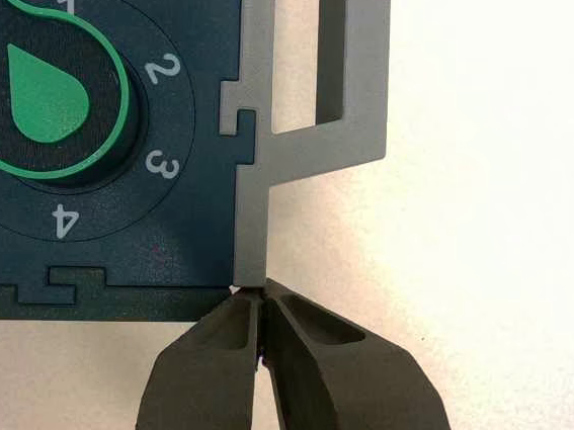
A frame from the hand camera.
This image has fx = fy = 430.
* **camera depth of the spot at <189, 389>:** 7 centimeters
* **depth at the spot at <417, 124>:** 24 centimeters
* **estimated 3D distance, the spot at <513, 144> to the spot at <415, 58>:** 7 centimeters
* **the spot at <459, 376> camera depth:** 24 centimeters
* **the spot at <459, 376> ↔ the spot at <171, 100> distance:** 21 centimeters
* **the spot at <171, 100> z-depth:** 12 centimeters
